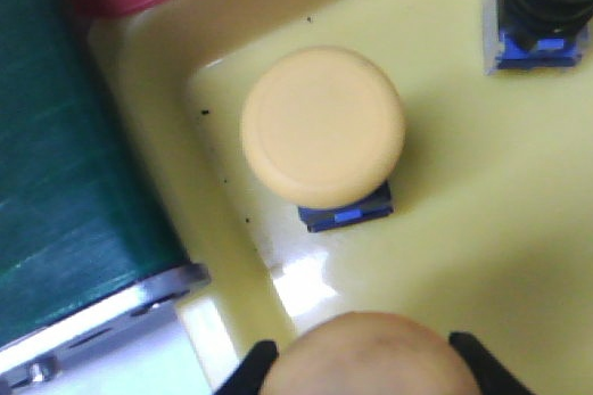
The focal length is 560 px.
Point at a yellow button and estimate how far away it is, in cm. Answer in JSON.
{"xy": [323, 128], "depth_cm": 12.8}
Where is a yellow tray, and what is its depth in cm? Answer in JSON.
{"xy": [557, 229], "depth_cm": 19.9}
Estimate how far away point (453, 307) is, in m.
0.20
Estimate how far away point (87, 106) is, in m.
0.14
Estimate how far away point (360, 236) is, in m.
0.20
